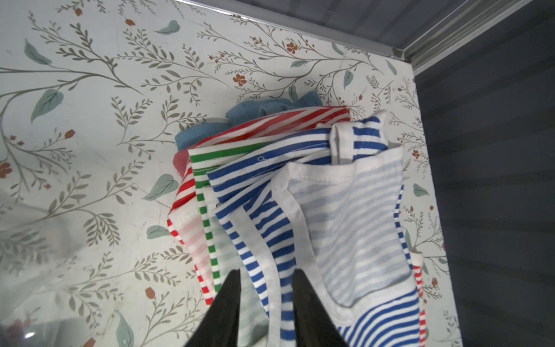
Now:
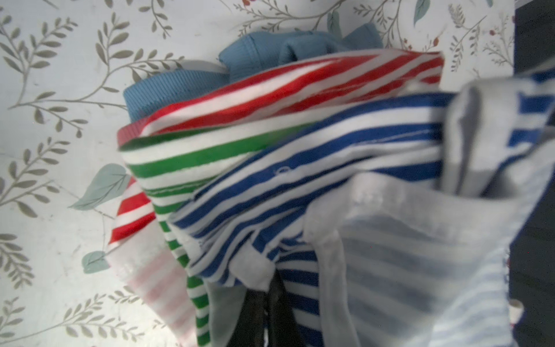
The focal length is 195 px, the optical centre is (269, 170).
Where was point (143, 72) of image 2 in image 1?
[185, 124]
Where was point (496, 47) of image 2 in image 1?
[404, 98]
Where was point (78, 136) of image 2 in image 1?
[149, 159]
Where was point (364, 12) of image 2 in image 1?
[311, 84]
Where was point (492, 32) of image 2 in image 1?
[399, 89]
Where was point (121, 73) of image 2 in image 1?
[173, 125]
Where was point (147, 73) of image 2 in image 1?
[187, 124]
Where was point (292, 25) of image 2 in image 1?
[267, 94]
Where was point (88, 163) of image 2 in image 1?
[153, 173]
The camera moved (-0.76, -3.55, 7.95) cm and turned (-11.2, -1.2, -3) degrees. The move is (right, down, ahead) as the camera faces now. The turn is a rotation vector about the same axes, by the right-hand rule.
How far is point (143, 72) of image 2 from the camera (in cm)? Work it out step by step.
In image 1: (185, 124)
Lens distortion: small, but non-square pixels can throw off triangulation
Depth by eye ~ 11.2 cm
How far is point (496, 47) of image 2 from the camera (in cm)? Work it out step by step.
In image 1: (404, 98)
Lens distortion: small, but non-square pixels can throw off triangulation
Depth by eye ~ 20.7 cm
